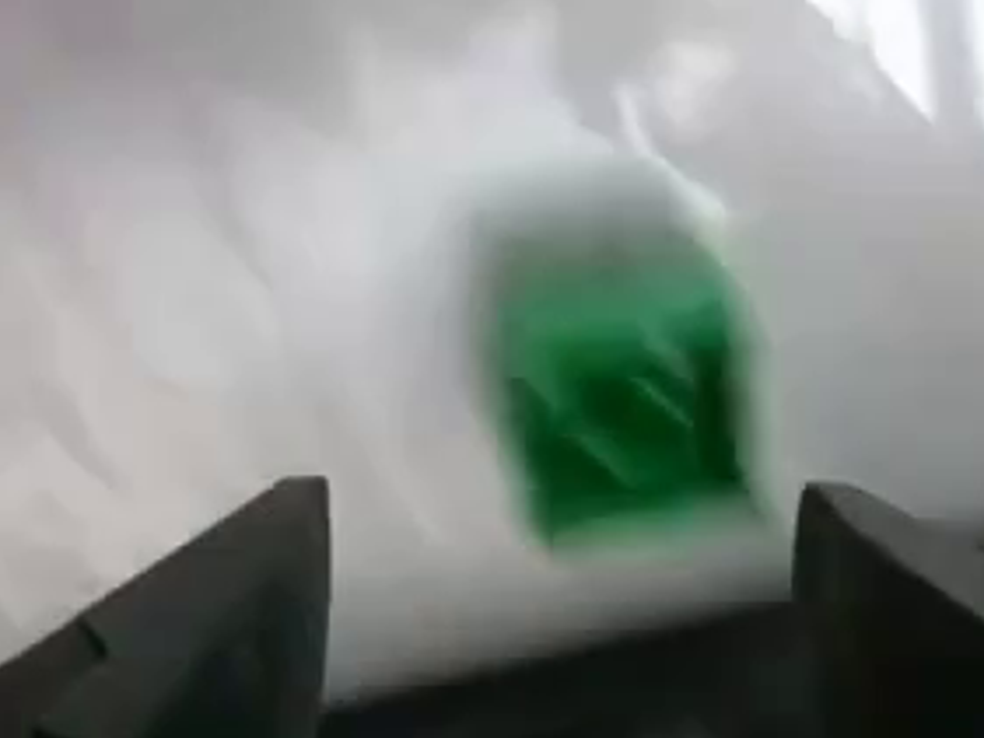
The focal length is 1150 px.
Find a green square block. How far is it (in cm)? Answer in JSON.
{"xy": [614, 323], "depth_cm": 15.7}
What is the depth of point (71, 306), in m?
0.172
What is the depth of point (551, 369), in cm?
16.0
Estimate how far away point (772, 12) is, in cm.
15.4
